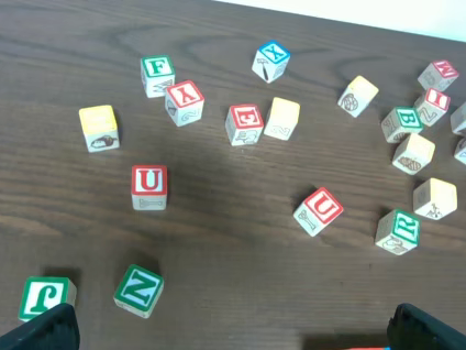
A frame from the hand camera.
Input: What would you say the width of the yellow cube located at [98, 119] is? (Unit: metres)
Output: 0.029 m
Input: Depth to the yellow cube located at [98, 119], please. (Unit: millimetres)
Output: 332 mm
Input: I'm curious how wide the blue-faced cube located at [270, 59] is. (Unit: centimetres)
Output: 3.7 cm
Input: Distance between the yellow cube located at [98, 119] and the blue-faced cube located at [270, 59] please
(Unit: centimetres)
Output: 20.7 cm
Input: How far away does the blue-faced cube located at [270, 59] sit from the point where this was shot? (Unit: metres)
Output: 0.412 m
